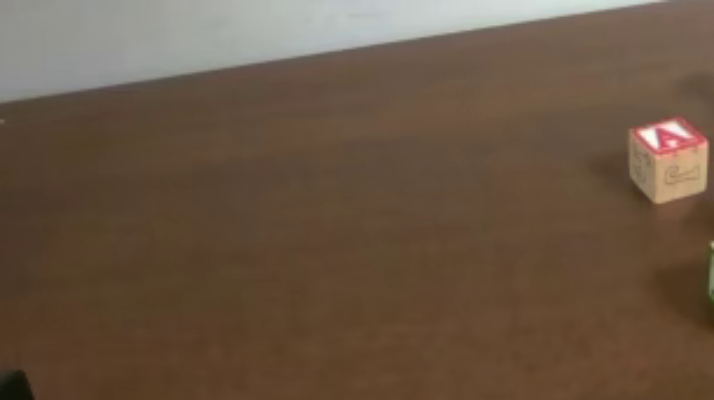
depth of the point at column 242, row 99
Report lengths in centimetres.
Depth: 59.4 centimetres.
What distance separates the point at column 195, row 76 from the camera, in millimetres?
Roughly 647 millimetres.
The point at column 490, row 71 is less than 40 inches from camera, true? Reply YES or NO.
YES
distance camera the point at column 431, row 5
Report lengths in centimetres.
Roughly 61.4 centimetres.
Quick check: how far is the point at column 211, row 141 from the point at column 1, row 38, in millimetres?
Approximately 245 millimetres.
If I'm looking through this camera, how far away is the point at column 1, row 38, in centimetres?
The camera is 65.4 centimetres from the point at column 1, row 38.
